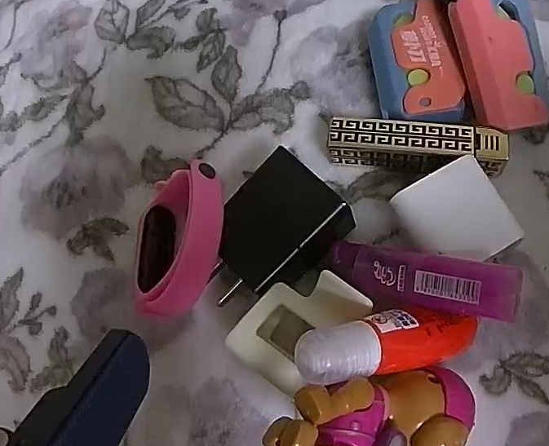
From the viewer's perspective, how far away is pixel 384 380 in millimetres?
165

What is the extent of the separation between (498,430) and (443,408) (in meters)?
0.044

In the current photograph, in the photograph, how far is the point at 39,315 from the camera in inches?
9.40

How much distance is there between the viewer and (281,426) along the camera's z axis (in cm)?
14.5

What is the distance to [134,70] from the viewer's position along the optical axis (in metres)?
0.280

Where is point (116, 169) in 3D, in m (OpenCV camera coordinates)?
(-0.085, -0.027, 0.258)

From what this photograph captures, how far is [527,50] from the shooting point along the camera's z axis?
0.202 m

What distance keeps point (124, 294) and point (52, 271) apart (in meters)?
0.047

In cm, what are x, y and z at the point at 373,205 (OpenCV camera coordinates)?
(4.4, -0.8, 22.3)

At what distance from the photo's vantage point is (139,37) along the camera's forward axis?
11.38 inches

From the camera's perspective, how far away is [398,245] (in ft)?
0.702

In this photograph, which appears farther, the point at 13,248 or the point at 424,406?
the point at 13,248

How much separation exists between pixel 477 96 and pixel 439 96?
0.058 ft

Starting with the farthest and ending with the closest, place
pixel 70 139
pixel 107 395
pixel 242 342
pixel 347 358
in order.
pixel 70 139 > pixel 242 342 > pixel 347 358 > pixel 107 395

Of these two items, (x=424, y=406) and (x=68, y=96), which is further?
(x=68, y=96)

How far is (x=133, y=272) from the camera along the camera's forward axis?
0.235 m

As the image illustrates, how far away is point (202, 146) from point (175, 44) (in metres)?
0.076
